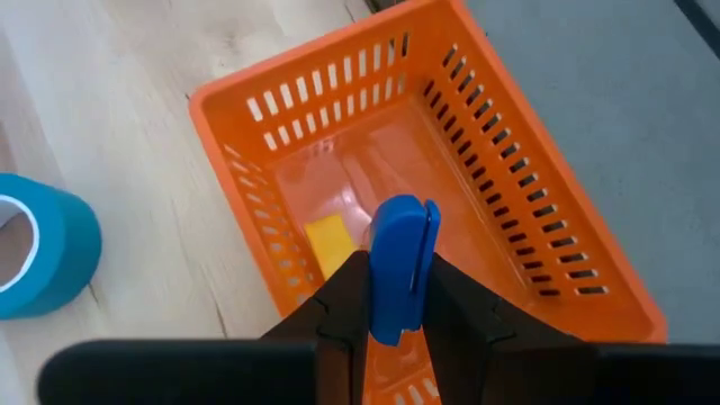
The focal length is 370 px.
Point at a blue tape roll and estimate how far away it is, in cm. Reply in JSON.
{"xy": [70, 245], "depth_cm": 15.2}
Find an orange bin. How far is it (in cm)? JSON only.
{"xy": [529, 203], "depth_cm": 15.2}
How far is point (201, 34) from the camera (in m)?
0.199
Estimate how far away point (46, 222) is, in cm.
15.0
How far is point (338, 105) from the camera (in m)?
0.183
